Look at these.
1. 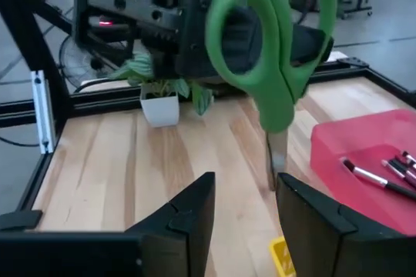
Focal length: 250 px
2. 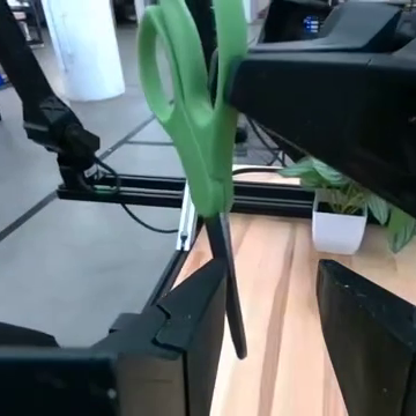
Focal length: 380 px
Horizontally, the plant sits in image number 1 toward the left.
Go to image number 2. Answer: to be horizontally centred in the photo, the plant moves left.
